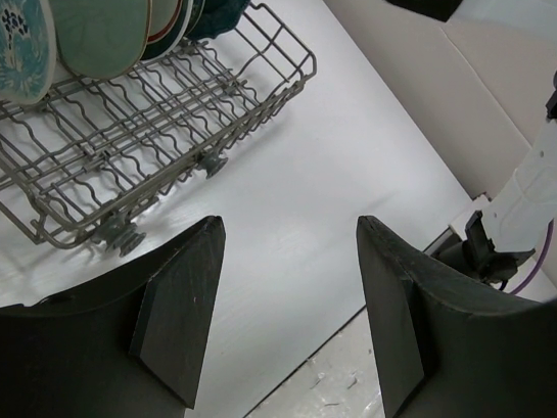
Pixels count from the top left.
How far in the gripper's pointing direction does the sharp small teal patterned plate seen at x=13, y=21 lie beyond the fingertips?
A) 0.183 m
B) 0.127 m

A)

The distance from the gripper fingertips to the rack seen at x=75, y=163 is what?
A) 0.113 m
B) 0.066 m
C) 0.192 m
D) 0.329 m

D)

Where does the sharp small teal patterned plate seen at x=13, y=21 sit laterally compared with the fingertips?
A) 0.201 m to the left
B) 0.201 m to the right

A)

